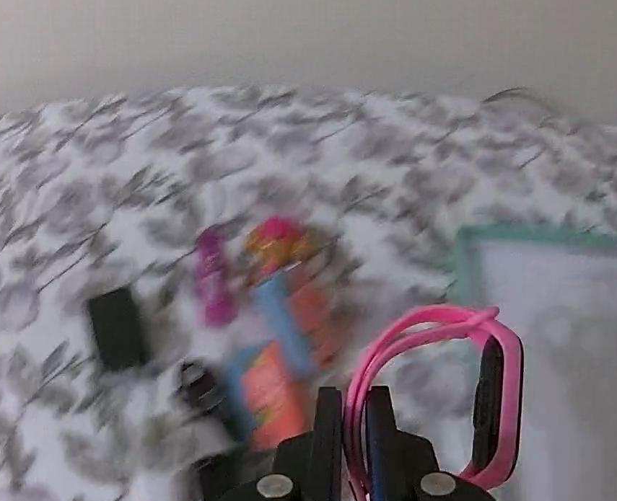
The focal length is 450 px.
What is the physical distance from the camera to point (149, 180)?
412 mm

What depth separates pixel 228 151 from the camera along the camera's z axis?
1.423 ft

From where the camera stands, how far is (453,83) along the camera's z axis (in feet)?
1.709

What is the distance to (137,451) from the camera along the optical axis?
25.7cm

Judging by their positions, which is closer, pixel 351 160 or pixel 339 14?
pixel 351 160

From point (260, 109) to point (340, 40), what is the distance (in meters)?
0.130

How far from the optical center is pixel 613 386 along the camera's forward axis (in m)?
0.274

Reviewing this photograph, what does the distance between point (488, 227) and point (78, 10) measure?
21.15 inches

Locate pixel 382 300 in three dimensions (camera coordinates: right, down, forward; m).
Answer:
(0.055, 0.038, 0.328)

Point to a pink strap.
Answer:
(425,329)

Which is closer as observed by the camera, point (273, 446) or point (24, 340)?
point (273, 446)

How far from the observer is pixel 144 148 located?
0.441 m

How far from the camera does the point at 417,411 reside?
27.5 cm

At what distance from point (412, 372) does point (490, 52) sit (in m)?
0.412

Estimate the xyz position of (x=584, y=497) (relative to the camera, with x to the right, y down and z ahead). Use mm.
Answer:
(187, 166, 224)

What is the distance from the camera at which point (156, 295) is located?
0.332 metres

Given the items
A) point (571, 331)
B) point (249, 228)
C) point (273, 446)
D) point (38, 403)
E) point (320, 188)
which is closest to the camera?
point (273, 446)

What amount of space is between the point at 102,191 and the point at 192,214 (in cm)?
10.8
